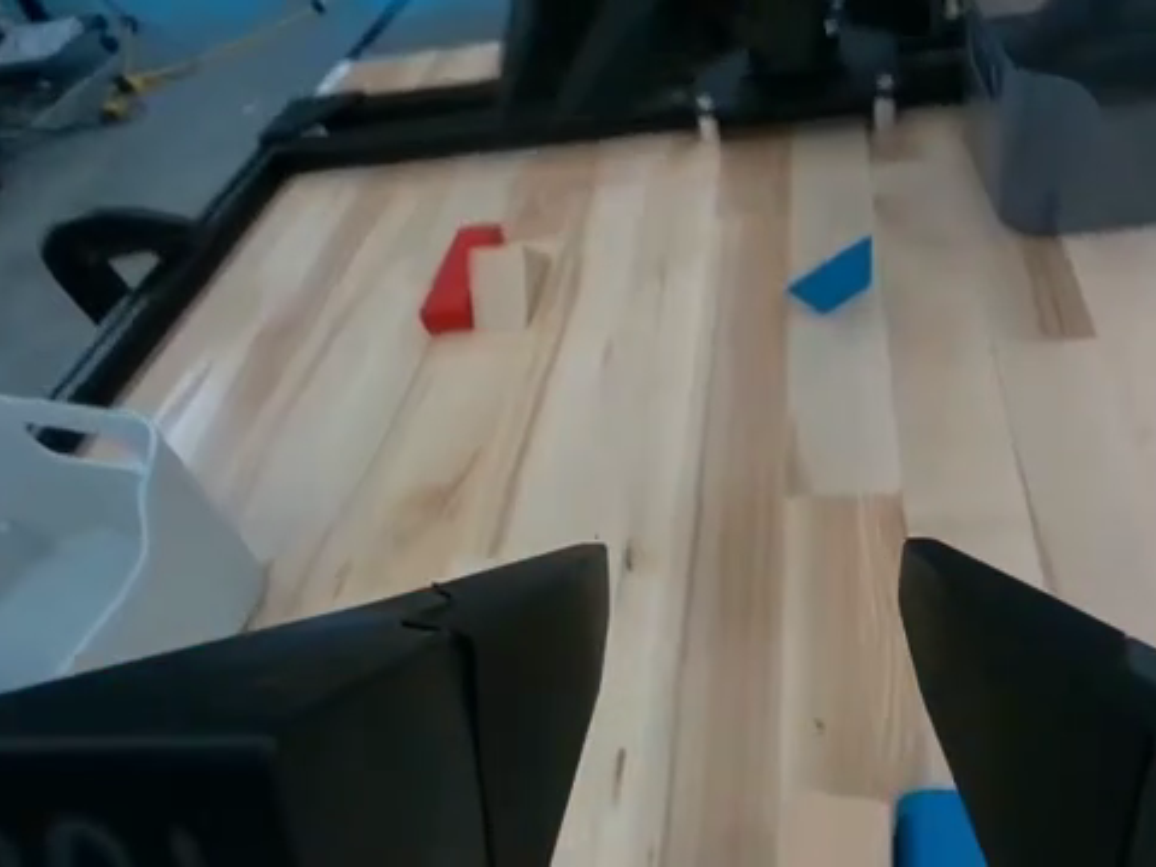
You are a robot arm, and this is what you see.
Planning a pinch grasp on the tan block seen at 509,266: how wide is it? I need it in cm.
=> Looks like 3 centimeters.
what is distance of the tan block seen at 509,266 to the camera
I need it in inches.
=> Somewhere near 16 inches.
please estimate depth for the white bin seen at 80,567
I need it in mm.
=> It's roughly 334 millimeters from the lens.
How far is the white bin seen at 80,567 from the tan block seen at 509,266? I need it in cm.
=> Straight line: 23 centimeters.
